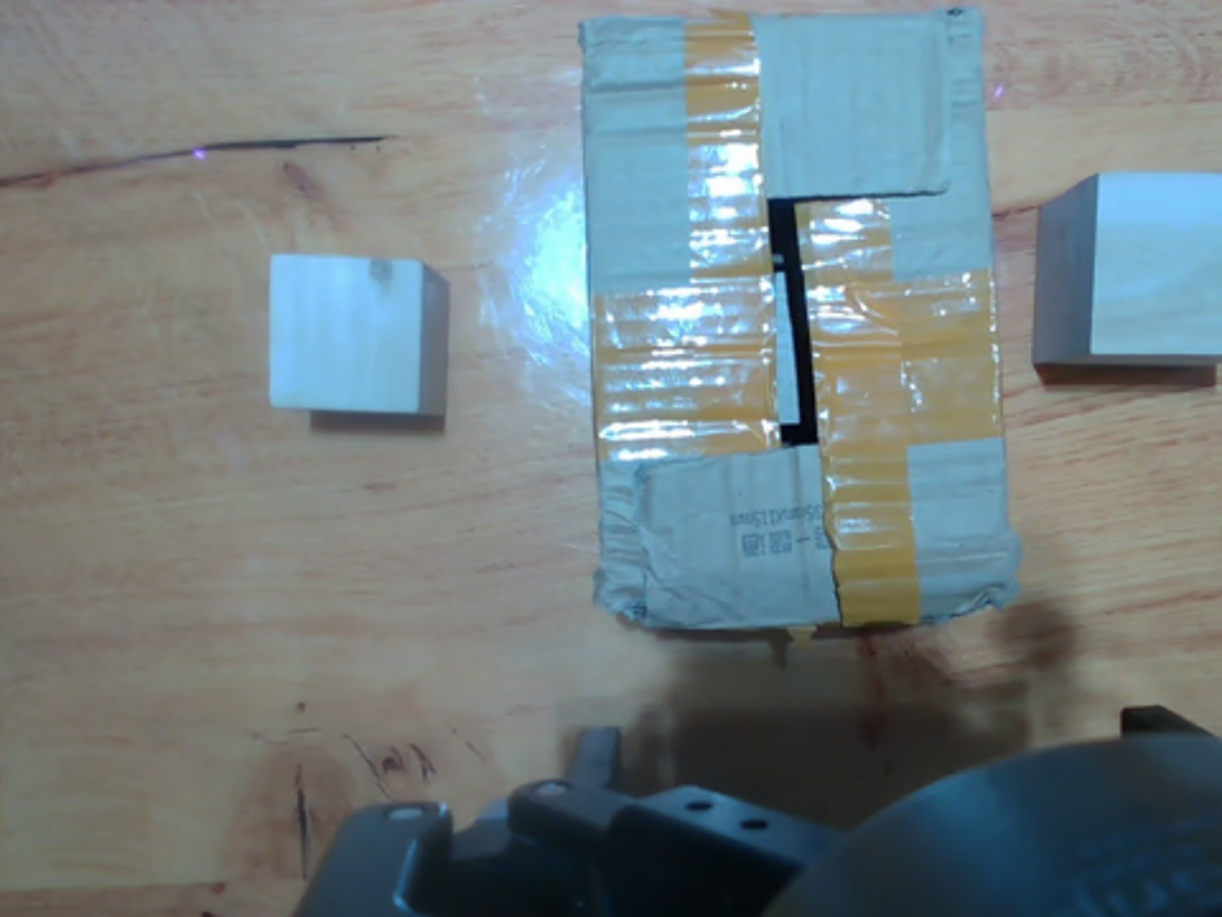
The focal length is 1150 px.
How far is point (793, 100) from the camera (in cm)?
31.0
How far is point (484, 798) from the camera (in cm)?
42.8
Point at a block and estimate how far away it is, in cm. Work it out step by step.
Position in the image: (1159, 240)
Edge pixels: (1160, 174), (1160, 365)
Apparent size = 365 - 174 = 191 px
True size ≈ 6.0 cm
Distance from the camera = focal length × true size / apparent size = 1150 × 6.0 / 191 = 36.1 cm
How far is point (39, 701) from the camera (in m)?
0.424
